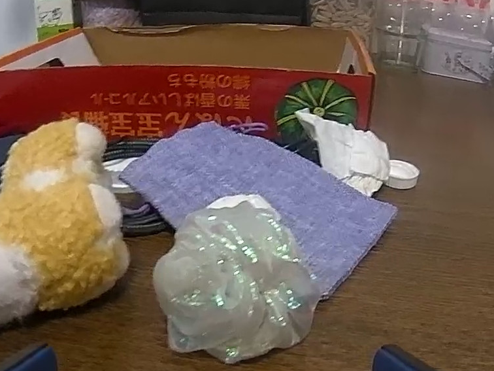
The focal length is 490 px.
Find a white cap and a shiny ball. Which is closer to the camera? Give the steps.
White cap: at (401, 173), depth ~ 32.9 cm
Shiny ball: at (238, 279), depth ~ 17.8 cm
Compare the depths: 17.8 < 32.9
Answer: shiny ball
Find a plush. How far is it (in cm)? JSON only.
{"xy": [31, 237], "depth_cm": 19.3}
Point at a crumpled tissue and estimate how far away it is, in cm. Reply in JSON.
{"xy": [349, 152], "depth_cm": 31.0}
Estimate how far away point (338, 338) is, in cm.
20.9
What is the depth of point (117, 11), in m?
0.763
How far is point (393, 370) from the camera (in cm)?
11.9
